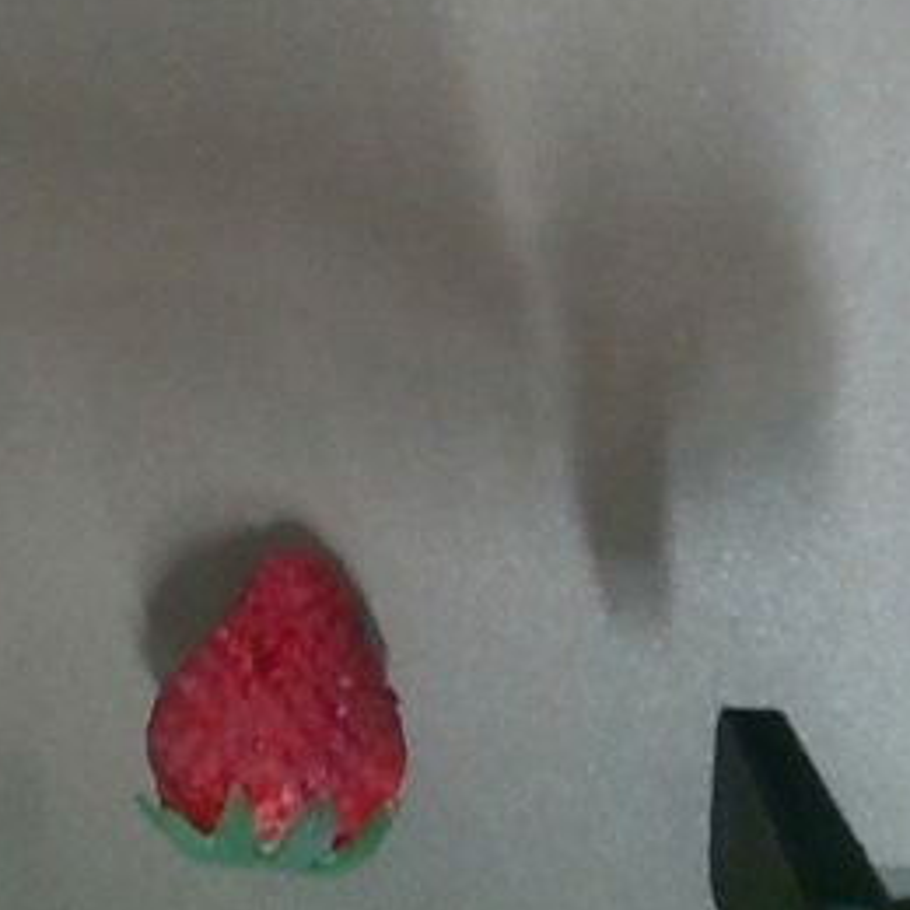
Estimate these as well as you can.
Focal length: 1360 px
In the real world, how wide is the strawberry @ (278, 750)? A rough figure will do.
29 mm
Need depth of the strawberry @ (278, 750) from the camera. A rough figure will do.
153 mm
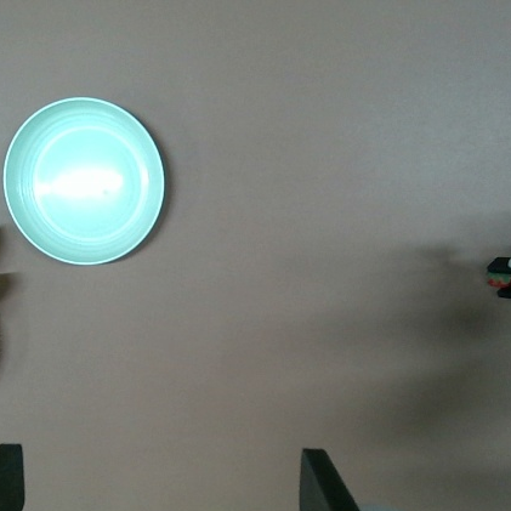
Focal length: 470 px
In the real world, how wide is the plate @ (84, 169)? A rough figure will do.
196 mm
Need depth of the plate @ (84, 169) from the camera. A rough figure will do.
584 mm
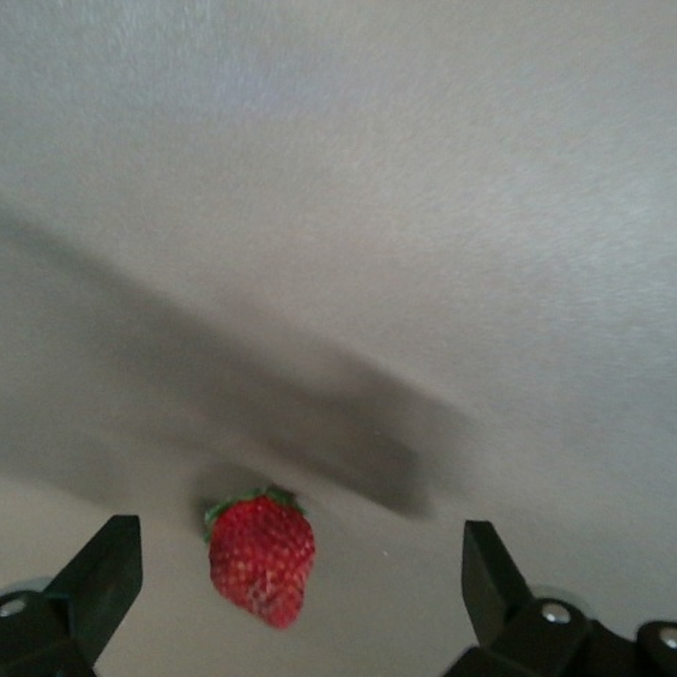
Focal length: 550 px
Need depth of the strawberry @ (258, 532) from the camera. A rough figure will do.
154 mm
